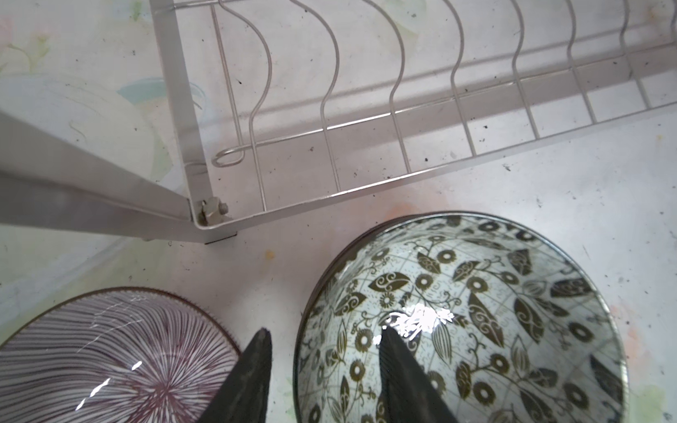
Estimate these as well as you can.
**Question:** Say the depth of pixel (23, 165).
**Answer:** about 41 mm

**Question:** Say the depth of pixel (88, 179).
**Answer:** about 55 mm

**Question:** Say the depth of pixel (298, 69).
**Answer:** about 186 mm

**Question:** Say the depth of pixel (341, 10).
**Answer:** about 194 mm

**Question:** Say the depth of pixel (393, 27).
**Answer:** about 197 mm

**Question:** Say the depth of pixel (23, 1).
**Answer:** about 172 mm

